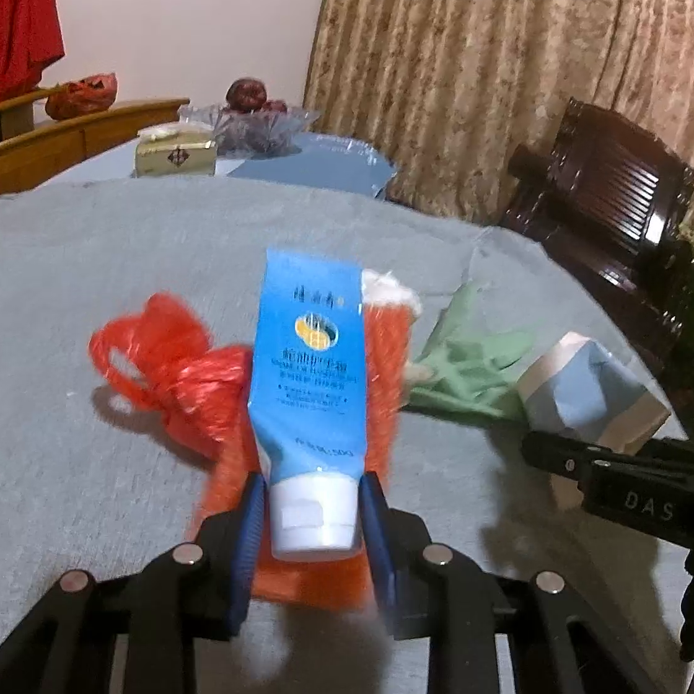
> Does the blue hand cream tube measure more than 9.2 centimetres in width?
no
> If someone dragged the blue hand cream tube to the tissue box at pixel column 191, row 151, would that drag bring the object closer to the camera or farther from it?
farther
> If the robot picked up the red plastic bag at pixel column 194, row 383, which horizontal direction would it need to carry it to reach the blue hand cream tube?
right
